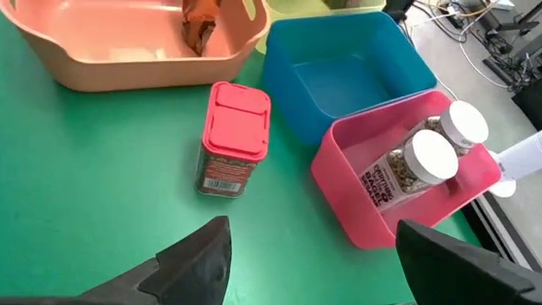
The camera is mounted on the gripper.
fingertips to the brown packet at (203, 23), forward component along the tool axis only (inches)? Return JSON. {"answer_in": 10.1}
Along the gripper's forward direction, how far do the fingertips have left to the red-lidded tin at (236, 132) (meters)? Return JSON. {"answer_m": 0.132}
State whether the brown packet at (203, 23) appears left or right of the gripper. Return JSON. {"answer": "left"}
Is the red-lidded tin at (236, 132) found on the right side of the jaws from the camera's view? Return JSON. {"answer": false}
